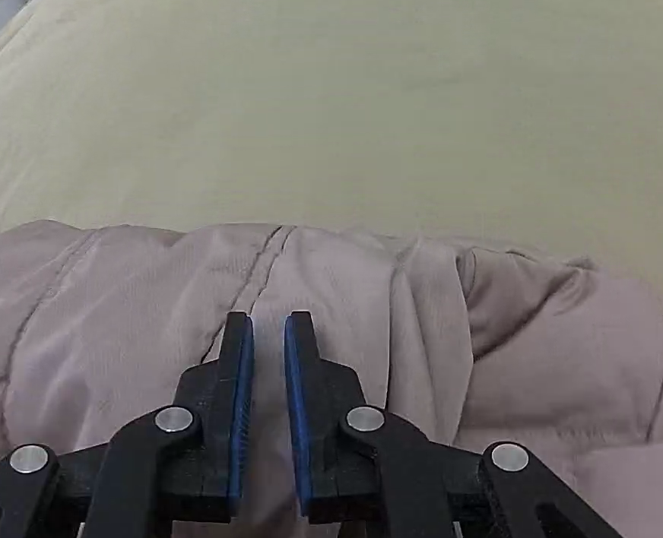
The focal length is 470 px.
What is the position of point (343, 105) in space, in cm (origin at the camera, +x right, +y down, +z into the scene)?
(1.2, -13.4, 37.1)

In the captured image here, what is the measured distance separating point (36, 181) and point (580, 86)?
1.700ft

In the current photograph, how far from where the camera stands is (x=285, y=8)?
0.48 m

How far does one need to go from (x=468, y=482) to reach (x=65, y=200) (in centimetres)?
41.0

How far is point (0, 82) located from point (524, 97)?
2.363 feet

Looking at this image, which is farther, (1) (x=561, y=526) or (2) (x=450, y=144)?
(2) (x=450, y=144)

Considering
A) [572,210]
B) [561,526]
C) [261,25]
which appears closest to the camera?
[561,526]

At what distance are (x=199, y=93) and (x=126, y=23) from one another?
26.8cm

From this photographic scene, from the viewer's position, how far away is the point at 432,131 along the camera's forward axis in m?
0.34

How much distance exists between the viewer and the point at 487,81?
14.03 inches

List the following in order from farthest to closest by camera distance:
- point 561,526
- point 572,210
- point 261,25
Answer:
point 261,25 → point 572,210 → point 561,526

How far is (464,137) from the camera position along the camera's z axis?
0.33 metres

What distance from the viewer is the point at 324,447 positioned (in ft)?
0.25

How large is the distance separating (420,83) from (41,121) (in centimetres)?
42.7

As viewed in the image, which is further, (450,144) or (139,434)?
(450,144)

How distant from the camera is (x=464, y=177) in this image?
0.31m

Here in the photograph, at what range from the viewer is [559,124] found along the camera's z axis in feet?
1.05

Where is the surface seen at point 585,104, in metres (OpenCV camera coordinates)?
(0.211, -0.126, 0.326)

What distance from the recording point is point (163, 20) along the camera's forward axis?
525 millimetres

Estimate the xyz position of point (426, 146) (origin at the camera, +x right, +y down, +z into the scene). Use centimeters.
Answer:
(7.0, -8.8, 33.0)

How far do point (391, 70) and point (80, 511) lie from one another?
400 mm

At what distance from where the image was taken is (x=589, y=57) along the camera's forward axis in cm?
35.4

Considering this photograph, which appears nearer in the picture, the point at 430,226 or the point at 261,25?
the point at 430,226
